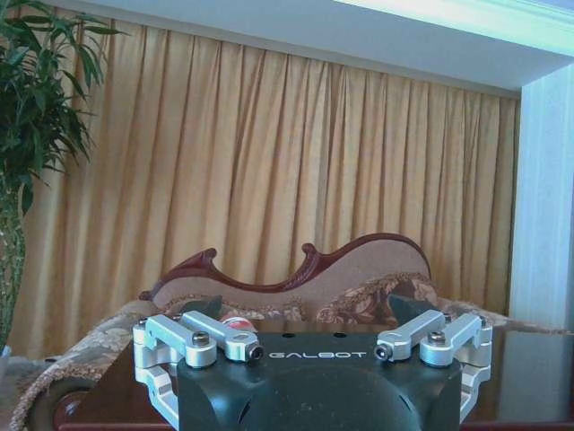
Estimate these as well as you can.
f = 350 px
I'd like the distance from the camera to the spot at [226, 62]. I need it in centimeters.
~253 centimeters
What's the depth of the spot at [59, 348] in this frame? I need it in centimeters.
~224 centimeters
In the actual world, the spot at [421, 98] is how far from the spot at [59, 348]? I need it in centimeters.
~319 centimeters
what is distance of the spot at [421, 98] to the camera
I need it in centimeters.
~288 centimeters
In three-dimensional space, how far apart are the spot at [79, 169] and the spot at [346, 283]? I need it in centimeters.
~187 centimeters
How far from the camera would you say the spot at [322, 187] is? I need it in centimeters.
~265 centimeters
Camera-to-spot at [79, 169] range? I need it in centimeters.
~232 centimeters
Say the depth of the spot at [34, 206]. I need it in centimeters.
~225 centimeters
